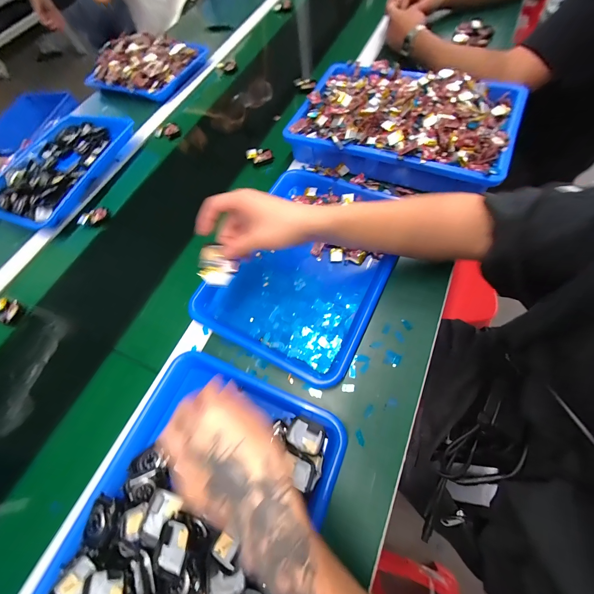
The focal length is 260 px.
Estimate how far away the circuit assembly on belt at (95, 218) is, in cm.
54.6
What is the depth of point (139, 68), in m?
0.72
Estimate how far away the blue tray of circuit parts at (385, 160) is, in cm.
49.3
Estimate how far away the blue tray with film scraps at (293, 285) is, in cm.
40.9
